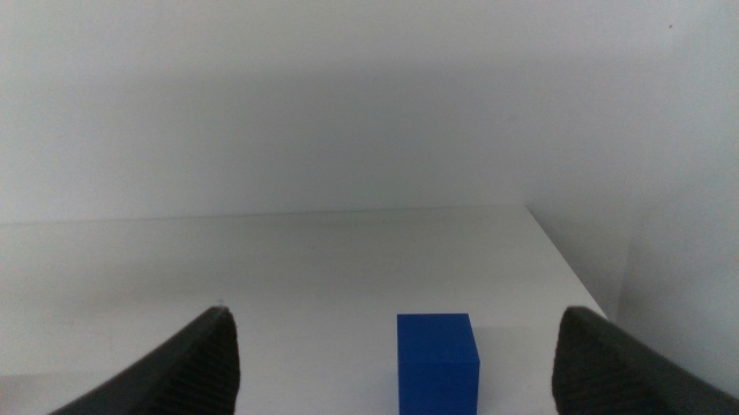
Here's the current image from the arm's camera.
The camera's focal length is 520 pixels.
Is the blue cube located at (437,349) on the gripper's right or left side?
Right.
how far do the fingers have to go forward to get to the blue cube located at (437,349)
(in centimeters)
~17.5 cm.
